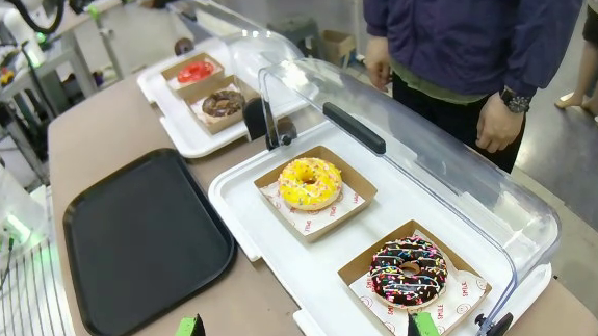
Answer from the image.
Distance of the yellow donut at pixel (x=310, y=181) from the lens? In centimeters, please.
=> 58.4 cm.
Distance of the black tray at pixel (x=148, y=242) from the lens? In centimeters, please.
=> 58.6 cm.
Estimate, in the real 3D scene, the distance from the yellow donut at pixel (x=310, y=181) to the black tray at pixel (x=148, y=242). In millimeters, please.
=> It's about 290 mm.
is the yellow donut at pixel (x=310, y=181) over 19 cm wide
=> no
